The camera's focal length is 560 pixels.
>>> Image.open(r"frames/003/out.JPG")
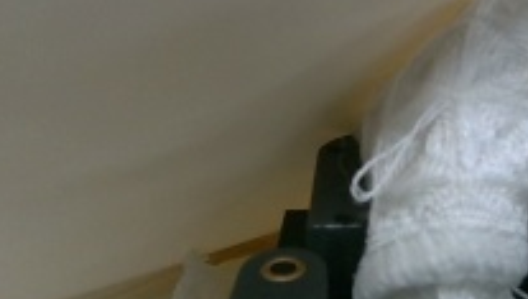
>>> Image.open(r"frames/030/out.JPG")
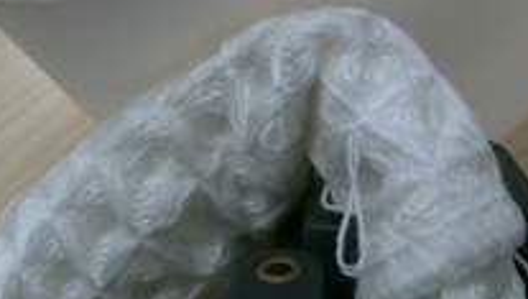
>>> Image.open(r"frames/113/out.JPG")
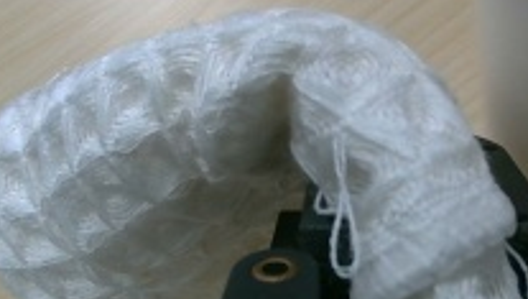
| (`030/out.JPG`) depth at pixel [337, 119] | 3.1 inches. |
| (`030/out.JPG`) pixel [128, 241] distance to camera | 3.6 inches. |
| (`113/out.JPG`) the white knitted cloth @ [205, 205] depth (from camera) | 3.9 inches. |
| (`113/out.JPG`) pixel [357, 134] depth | 3.0 inches. |
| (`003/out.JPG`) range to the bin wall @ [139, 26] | 2.9 inches. |
